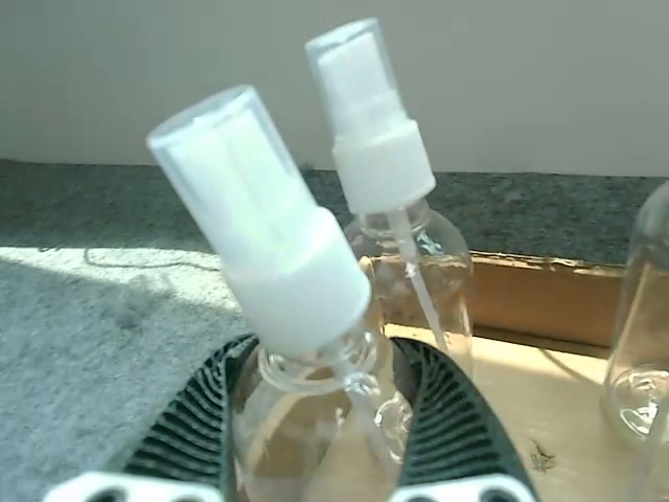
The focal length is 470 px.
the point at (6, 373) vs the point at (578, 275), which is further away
It would be the point at (6, 373).
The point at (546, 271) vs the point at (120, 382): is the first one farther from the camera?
No.
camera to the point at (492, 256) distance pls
Roughly 197 millimetres.
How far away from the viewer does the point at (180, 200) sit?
375 millimetres or so.
